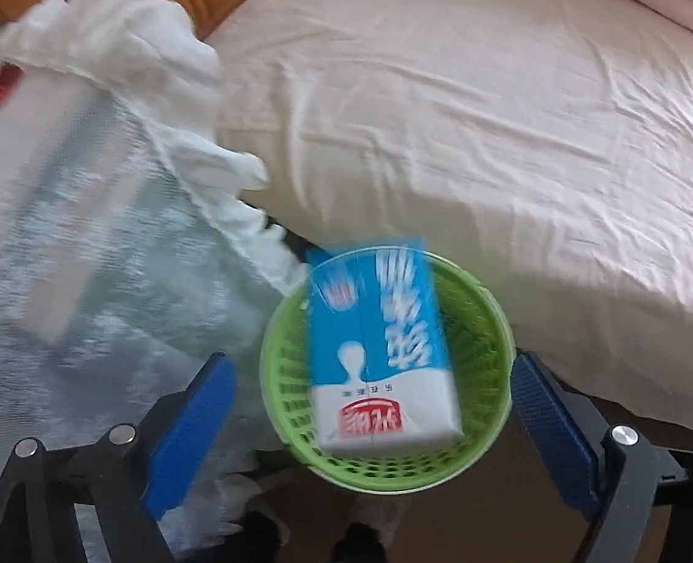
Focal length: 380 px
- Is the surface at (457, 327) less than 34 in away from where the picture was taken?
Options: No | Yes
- Yes
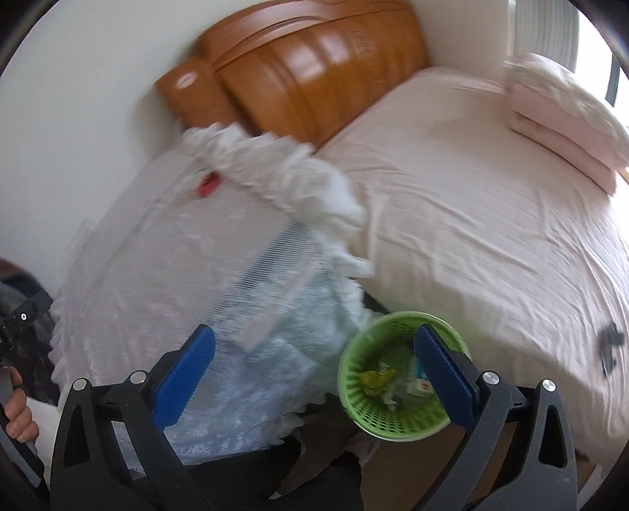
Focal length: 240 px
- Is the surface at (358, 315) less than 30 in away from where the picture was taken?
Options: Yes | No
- Yes
